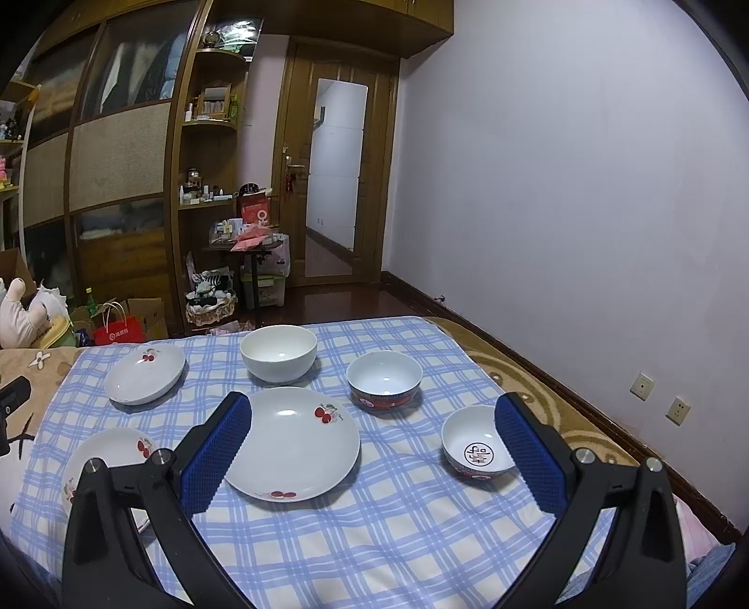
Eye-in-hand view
the depth at the blue checked cloth?
Estimated at 23.6 cm.

Is the small red-sided bowl at (383,379) small enough across to fit a 5.9 cm opening?
Nope.

What's the distance to the large white bowl at (271,352) from the camera position?
The large white bowl at (271,352) sits about 50.6 cm away.

